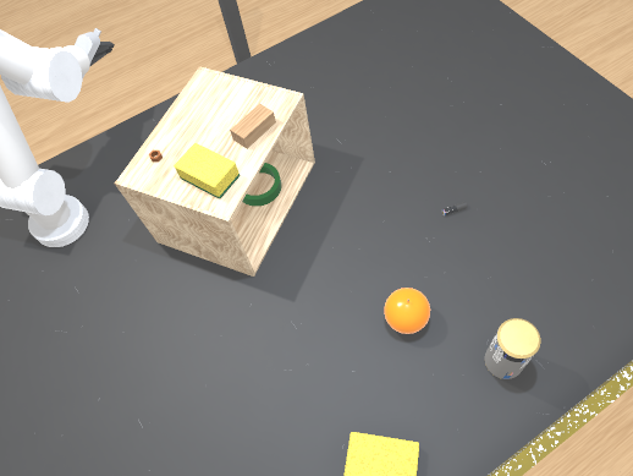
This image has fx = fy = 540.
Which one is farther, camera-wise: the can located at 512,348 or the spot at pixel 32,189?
The spot at pixel 32,189.
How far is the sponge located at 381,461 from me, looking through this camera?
32.6 inches.
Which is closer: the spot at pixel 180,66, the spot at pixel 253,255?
The spot at pixel 253,255.
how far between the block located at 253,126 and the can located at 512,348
22.1 inches.
